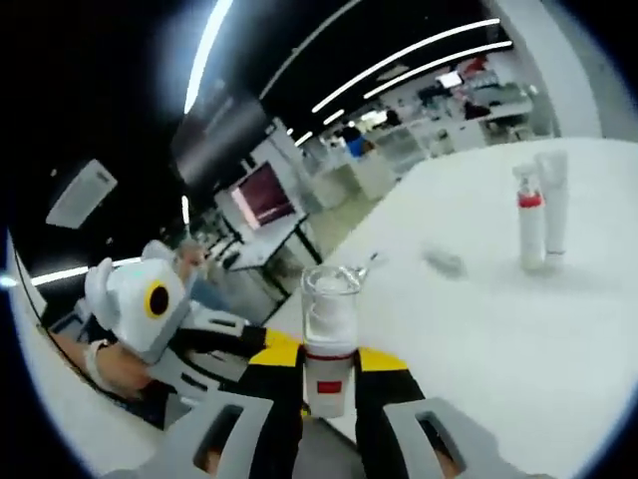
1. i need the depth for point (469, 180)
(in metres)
0.585
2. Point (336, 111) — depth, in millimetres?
4193
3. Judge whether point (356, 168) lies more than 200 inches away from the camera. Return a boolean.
false
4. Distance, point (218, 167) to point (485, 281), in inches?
34.0
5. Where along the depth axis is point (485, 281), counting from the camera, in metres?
0.280
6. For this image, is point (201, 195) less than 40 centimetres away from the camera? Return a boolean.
false
